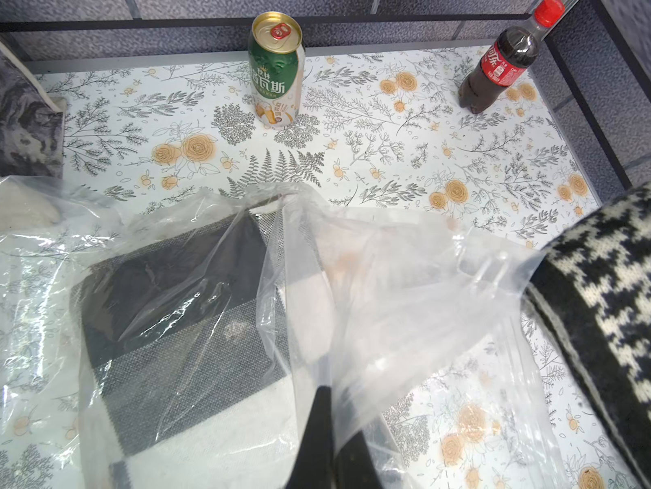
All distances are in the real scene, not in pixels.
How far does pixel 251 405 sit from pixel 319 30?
52.2 cm

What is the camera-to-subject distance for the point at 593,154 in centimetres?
55.2

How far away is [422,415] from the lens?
13.18 inches

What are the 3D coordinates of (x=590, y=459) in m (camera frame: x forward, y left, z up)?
(0.363, -0.354, -0.268)

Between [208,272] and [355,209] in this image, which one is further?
[355,209]

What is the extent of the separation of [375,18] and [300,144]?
271 millimetres

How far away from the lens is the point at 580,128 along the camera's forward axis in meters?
0.56

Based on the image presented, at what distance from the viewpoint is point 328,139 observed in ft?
1.35

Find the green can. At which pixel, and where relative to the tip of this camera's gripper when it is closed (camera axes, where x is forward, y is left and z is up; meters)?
(276, 76), offset (0.213, 0.056, 0.227)

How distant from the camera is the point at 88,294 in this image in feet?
0.87

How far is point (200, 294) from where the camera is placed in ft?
0.90

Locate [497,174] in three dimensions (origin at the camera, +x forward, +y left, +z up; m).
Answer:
(0.463, -0.292, 0.112)

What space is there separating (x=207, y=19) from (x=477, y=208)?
1.583ft

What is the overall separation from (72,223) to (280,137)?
0.27m

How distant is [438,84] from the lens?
0.49 meters

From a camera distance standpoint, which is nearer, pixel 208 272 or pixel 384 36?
pixel 208 272

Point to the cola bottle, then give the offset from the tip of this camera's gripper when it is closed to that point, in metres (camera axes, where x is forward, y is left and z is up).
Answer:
[499, 67], offset (0.310, -0.260, 0.297)

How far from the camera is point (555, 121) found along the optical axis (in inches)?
20.99

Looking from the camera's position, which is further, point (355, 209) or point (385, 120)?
point (385, 120)
